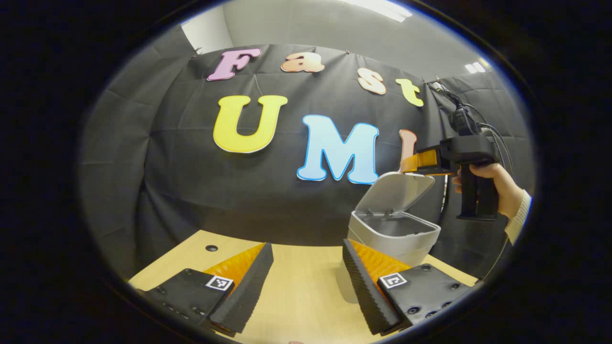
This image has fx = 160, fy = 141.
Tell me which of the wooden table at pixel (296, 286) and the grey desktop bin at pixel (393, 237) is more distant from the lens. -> The wooden table.
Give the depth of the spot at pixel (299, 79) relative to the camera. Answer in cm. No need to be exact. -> ~70 cm.
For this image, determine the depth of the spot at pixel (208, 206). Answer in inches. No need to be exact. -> ~25 in.
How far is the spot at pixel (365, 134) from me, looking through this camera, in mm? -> ~701 mm.
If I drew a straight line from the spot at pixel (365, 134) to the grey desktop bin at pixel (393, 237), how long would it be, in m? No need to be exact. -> ~0.61 m.
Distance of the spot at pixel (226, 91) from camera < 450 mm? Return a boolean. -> False
